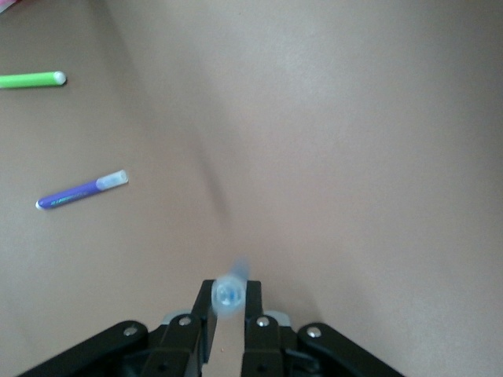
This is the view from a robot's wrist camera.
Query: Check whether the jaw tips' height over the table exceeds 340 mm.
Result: No
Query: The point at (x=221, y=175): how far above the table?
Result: 0 mm
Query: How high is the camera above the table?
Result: 338 mm
